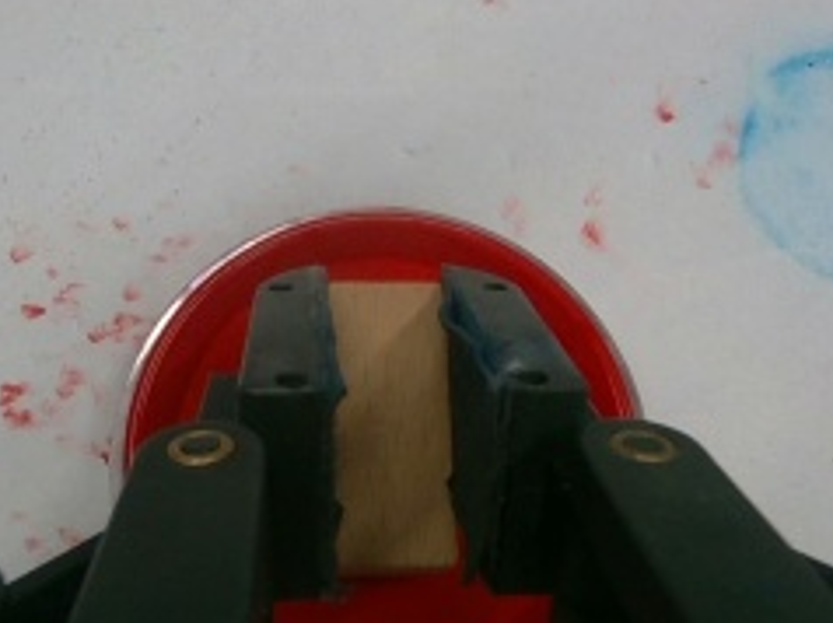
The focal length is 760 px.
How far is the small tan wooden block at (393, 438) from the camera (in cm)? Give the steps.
Real size ≈ 4.1 cm
Opposite edges: (389, 284), (398, 574)
Size in the image = sqrt((398 - 389)^2 + (574 - 284)^2) = 290 px
Distance from the camera = focal length * real size / size in the image = 760 * 4.1 / 290 = 10.7 cm
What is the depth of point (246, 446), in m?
0.08
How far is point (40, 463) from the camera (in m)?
0.13
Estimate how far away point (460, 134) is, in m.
0.14
